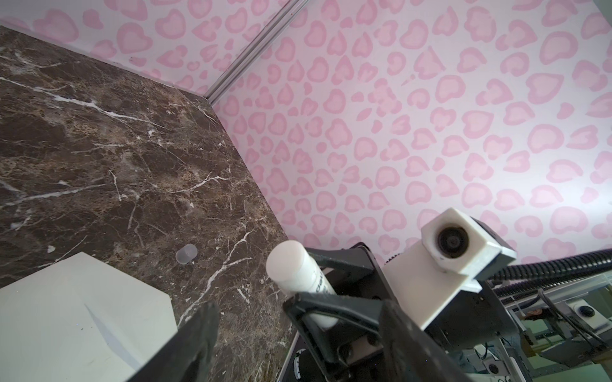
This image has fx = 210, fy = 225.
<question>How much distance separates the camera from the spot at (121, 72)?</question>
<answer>Roughly 48.4 centimetres</answer>
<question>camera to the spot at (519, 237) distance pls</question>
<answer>Roughly 58.5 centimetres</answer>
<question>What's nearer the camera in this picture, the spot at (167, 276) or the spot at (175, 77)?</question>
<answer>The spot at (167, 276)</answer>
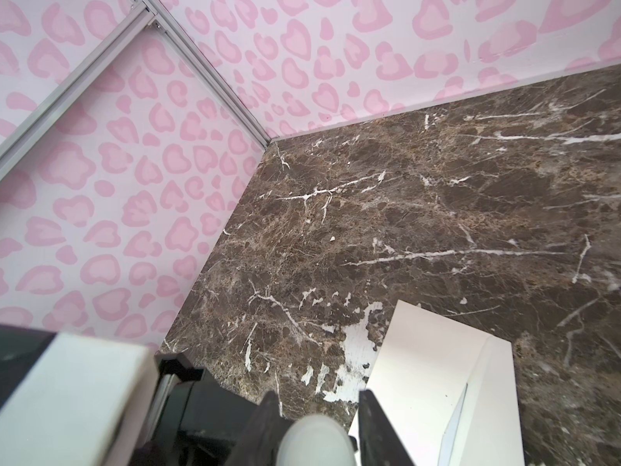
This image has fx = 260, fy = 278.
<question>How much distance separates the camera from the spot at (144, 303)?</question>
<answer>Roughly 66.3 centimetres</answer>
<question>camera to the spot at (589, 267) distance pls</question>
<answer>Roughly 25.9 centimetres</answer>
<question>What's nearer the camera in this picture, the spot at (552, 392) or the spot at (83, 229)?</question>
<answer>The spot at (552, 392)</answer>
